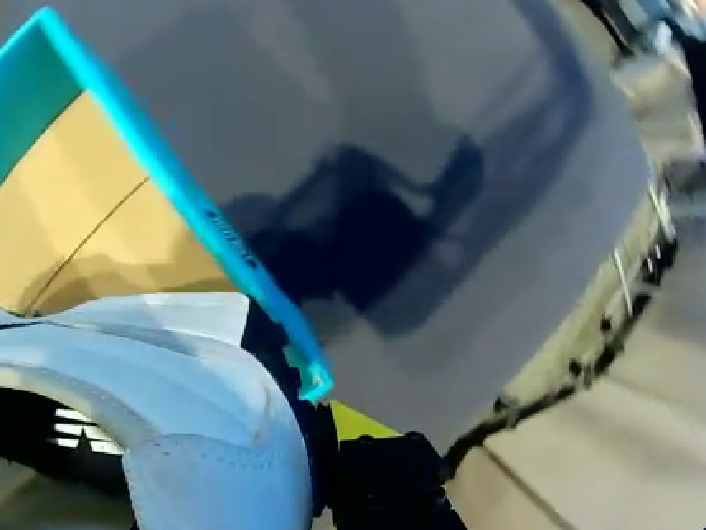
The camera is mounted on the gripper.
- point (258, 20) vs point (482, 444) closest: point (258, 20)
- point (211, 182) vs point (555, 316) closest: point (211, 182)
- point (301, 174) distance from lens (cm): 32.8
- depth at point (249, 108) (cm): 31.2
